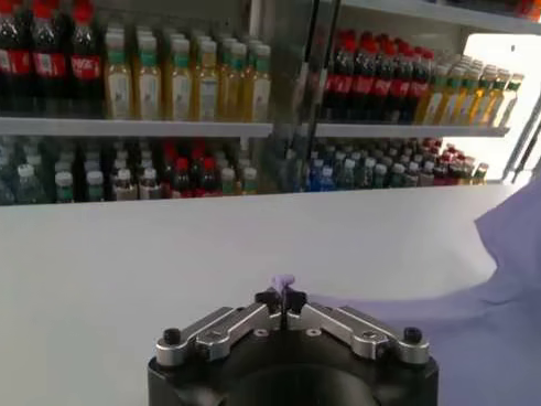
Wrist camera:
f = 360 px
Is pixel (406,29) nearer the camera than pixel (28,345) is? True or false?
false

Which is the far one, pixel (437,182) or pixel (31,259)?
Given pixel (437,182) and pixel (31,259), the farther one from the lens is pixel (437,182).

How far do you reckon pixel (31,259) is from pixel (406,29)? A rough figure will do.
The distance of pixel (31,259) from pixel (406,29) is about 151cm.

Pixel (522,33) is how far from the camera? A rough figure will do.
Pixel (522,33) has a depth from the camera of 124cm.

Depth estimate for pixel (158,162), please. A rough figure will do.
The camera is separated from pixel (158,162) by 106cm.

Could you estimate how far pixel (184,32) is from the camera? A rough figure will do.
The range from the camera to pixel (184,32) is 97cm.

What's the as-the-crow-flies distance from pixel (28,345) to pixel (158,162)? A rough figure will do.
Pixel (158,162) lies at a distance from pixel (28,345) of about 85cm.

